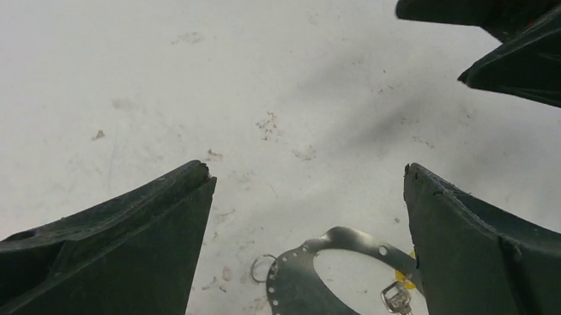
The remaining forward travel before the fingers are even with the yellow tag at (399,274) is 2.7 centimeters.
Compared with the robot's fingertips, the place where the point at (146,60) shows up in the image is higher.
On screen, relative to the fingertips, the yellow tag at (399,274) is lower.
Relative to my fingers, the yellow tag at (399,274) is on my right.
